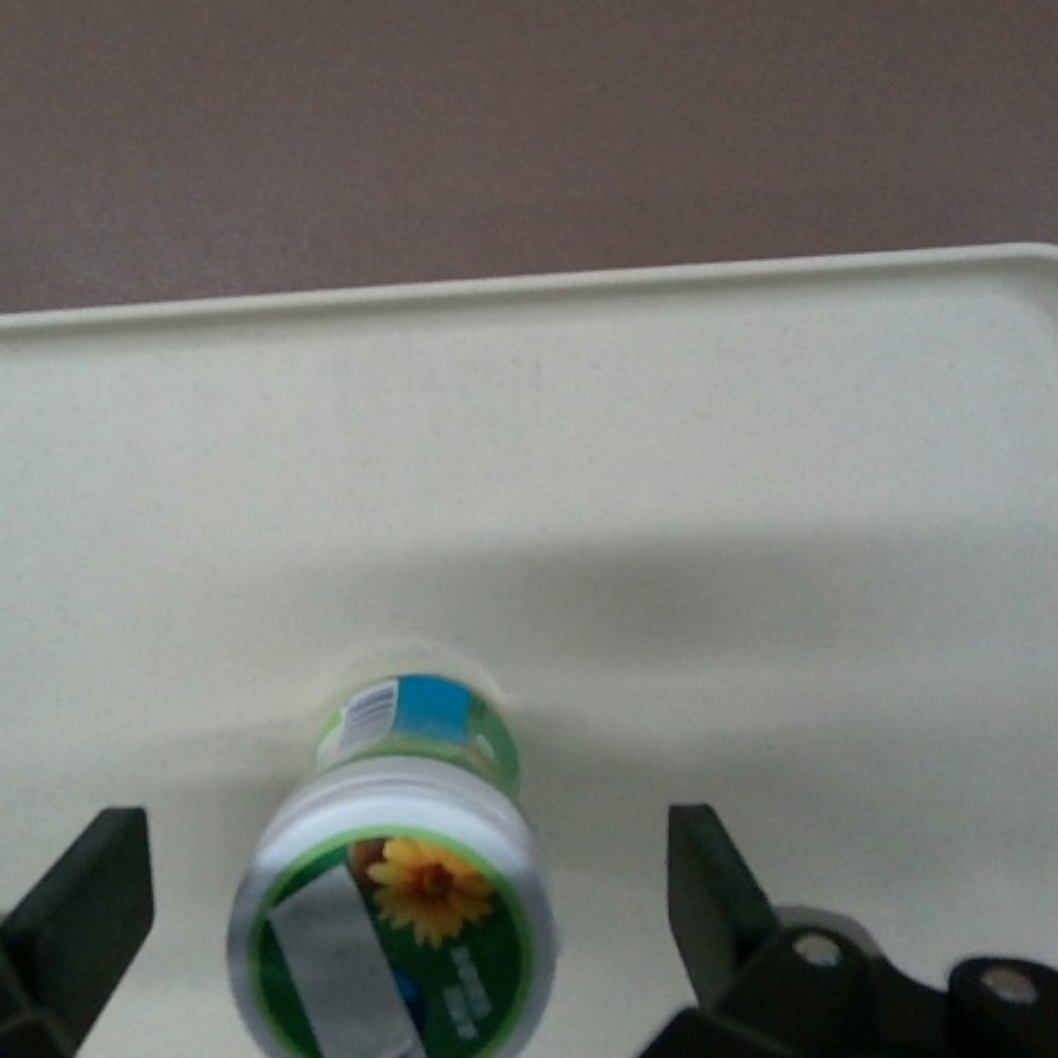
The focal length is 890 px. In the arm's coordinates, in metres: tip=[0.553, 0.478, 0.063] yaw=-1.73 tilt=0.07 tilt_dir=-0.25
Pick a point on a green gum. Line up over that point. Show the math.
Green gum: pixel (397, 908)
Spot straight below the gripper: (413, 812)
Error right in the picture: about -0.002 m
Error up in the picture: about -0.009 m
Picture right, in the arm's axes = (cos(yaw), sin(yaw)) = (cos(-1.73), sin(-1.73)) = (-0.159, -0.987)
Picture up, in the arm's axes = (-sin(yaw), cos(yaw)) = (0.987, -0.159)
Move = error right * picture right + error up * picture up = -0.002 * (-0.159, -0.987) + (-0.009) * (0.987, -0.159) = (-0.009, 0.003) m
New position = tip + move = (0.553, 0.478) + (-0.009, 0.003) = (0.544, 0.481) m
Length of the move = sqrt((-0.009)^2 + 0.003^2) = 0.009 m
Already lined up (within 0.02 m)? 0.009 < 0.02, so yes
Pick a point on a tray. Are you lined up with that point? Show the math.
Tray: pixel (1011, 646)
Spot straight below the gripper: (413, 812)
Error right in the picture: about 0.150 m
Error up in the picture: about 0.011 m
Picture right, in the arm's axes = (cos(yaw), sin(yaw)) = (cos(-1.73), sin(-1.73)) = (-0.159, -0.987)
Picture up, in the arm's axes = (-sin(yaw), cos(yaw)) = (0.987, -0.159)
Move = error right * picture right + error up * picture up = 0.150 * (-0.159, -0.987) + 0.011 * (0.987, -0.159) = (-0.013, -0.150) m
New position = tip + move = (0.553, 0.478) + (-0.013, -0.150) = (0.540, 0.328) m
Length of the move = sqrt((-0.013)^2 + (-0.150)^2) = 0.151 m
Lined up (within 0.02 m)? 0.151 >= 0.02, so no
